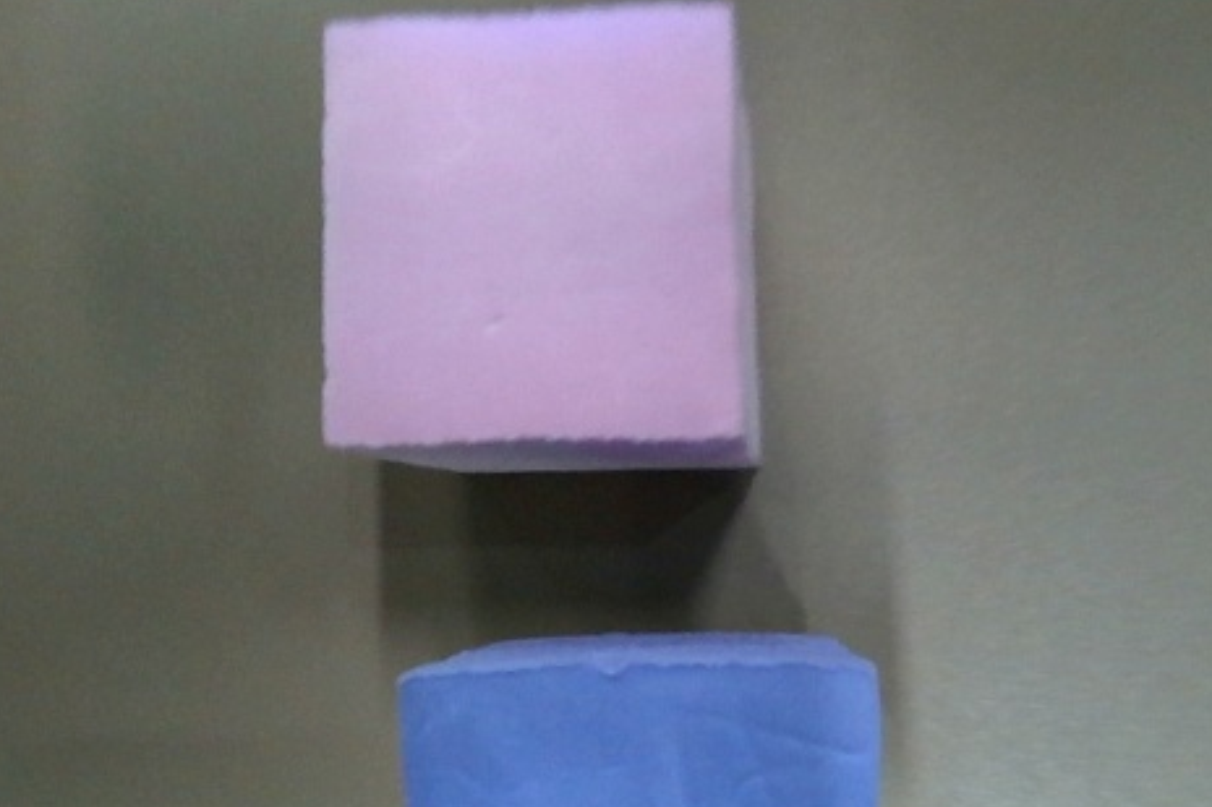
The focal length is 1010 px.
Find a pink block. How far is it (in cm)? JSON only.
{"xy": [542, 181], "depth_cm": 13.6}
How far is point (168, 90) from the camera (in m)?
0.20
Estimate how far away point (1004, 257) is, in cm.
19.2
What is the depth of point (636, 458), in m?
0.16
